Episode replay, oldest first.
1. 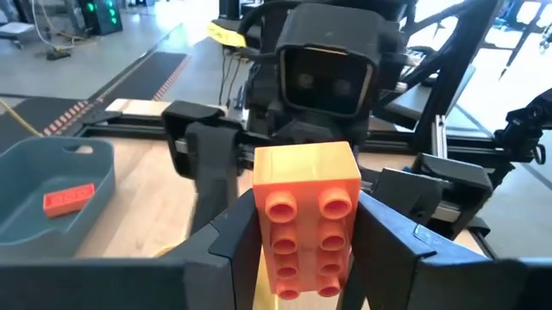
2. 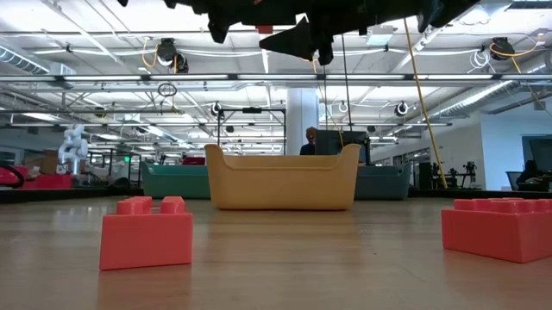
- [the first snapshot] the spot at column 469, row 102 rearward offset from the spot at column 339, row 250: 2.96 metres
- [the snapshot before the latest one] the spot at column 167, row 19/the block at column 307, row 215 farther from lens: the spot at column 167, row 19
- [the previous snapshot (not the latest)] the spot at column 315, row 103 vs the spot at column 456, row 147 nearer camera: the spot at column 315, row 103
